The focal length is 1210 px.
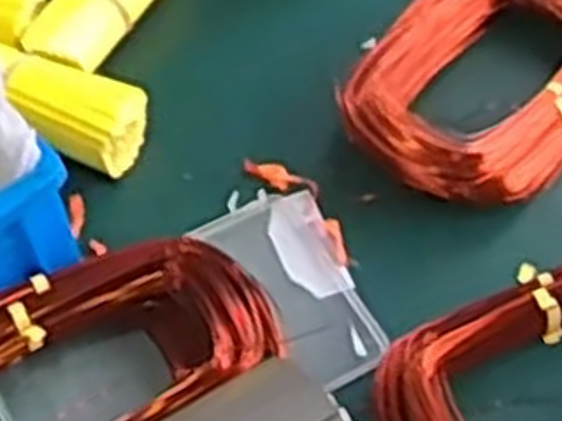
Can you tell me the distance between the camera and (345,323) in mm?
616

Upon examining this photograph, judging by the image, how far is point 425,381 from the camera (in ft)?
1.807

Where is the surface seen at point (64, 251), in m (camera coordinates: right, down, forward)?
(-0.111, 0.021, 0.627)

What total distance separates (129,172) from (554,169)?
237mm

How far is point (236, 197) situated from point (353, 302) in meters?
0.096

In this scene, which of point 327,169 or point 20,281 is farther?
point 327,169

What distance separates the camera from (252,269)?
2.086 feet

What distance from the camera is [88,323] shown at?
61.6cm

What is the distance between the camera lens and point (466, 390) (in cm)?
59.2

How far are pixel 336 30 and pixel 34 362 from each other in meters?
0.291

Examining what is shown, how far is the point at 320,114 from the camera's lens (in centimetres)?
70.5

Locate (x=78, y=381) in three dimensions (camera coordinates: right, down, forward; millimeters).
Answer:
(-101, 85, 605)

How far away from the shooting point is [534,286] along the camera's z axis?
23.21 inches

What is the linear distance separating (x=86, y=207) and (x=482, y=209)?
0.219 meters

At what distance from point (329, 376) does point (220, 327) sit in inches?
2.41

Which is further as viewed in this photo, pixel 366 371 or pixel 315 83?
pixel 315 83

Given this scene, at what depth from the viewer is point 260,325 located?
1.936ft

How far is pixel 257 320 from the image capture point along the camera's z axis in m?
0.591

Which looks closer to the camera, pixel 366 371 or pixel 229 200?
pixel 366 371

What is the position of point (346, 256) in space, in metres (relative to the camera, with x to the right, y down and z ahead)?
(0.035, 0.025, 0.642)

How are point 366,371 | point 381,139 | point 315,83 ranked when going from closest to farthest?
point 366,371 < point 381,139 < point 315,83

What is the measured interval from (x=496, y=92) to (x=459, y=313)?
0.562ft

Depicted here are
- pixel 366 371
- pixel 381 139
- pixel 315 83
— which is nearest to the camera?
pixel 366 371
